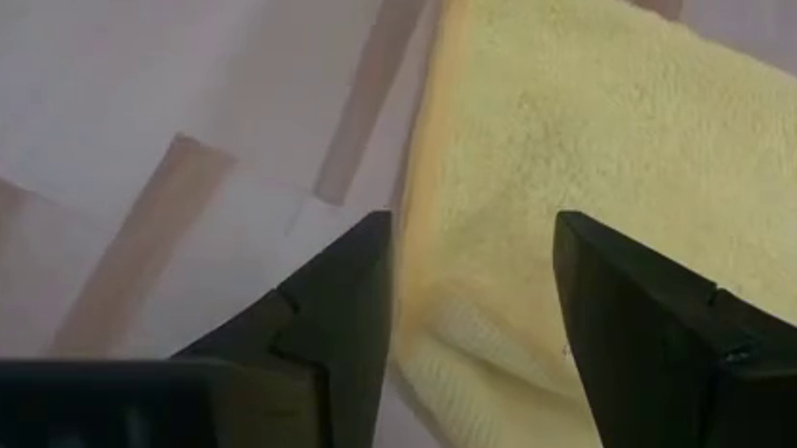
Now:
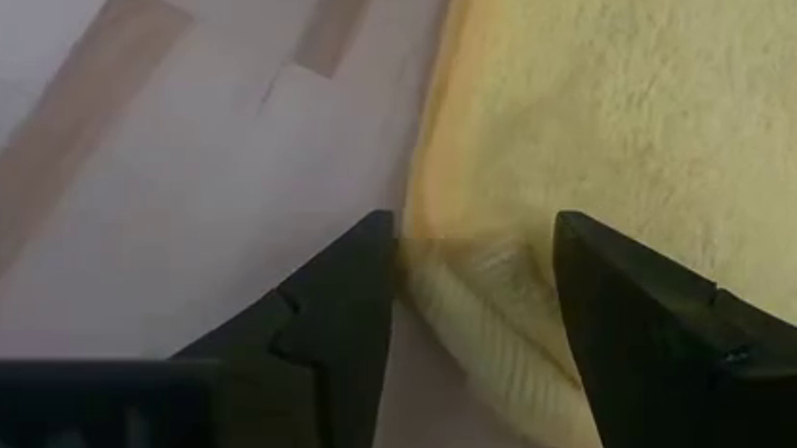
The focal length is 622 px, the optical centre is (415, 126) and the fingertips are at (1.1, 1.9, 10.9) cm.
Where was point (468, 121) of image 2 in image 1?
[429, 227]
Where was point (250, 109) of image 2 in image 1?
[280, 231]
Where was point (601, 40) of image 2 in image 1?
[526, 164]
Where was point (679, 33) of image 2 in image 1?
[582, 156]
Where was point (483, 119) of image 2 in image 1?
[440, 226]
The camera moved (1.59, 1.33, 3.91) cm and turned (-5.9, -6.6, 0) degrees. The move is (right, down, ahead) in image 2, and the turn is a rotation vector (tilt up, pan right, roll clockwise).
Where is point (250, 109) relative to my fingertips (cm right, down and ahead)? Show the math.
Match in image 1: (280, 231)
Lens distortion: small
With the camera's turn undone = (280, 231) rotated by (5.9, 6.6, 0) degrees = (355, 165)
Parallax in x = 355 - 250 = 105 px
Pixels from centre = 355 - 415 = -60 px
Depth = (focal length × move right - pixels from centre × move ahead) / parallax = (622 × 1.59 - (-60) × 3.91) / 105 = (988.98 - (-234.6)) / 105 = 1223.58 / 105 = 11.7 cm
Right of the camera = (x - centre x) × depth / focal length = (250 - 415) × 11.7 / 622 = -3.1 cm
Down from the camera = (y - centre y) × depth / focal length = (109 - 126) × 11.7 / 622 = -0.3 cm
Offset = (right, down, depth) - fingertips = (-3.1, -0.3, 11.7) - (1.1, 1.9, 10.9) = (-4.2, -2.2, 0.8) cm
Would closing now pinch that exact spot? maybe
